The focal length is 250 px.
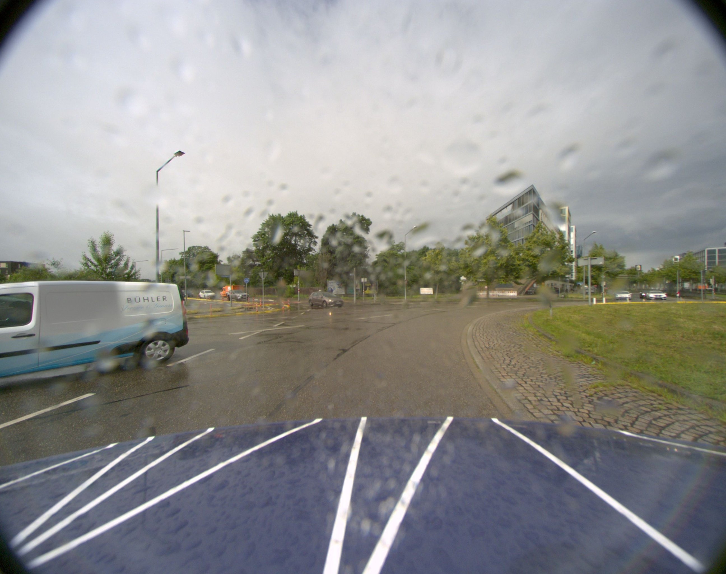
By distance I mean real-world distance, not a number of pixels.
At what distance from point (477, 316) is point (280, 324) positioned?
10.6 meters

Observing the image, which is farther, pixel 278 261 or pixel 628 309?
pixel 278 261

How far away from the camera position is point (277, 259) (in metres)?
58.9

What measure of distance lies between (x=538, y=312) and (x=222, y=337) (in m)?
15.7

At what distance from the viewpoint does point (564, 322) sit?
9.48 meters

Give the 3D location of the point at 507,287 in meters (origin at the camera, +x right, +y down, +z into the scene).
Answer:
(36.27, -0.67, 64.67)

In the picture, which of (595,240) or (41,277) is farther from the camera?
(595,240)

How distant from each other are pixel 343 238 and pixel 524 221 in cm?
5620

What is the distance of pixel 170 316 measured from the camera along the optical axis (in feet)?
18.7

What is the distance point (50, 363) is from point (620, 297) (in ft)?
207

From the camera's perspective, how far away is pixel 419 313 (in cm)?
1671

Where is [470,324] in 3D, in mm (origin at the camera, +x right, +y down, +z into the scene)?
(4701, 1512, 11274)

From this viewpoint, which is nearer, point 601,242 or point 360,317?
point 360,317

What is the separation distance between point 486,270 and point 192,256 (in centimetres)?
8263

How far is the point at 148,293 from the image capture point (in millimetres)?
5537

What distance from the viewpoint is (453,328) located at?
10160 mm

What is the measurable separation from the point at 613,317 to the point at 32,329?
17.2 m

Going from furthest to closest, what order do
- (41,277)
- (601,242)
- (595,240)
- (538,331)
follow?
(595,240)
(601,242)
(41,277)
(538,331)

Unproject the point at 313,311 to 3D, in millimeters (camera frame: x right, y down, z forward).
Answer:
(-3979, 1698, 19791)

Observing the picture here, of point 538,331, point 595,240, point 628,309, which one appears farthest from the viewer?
point 595,240

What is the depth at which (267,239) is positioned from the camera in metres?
56.5

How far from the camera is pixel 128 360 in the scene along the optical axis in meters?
5.11

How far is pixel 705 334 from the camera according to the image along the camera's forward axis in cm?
693
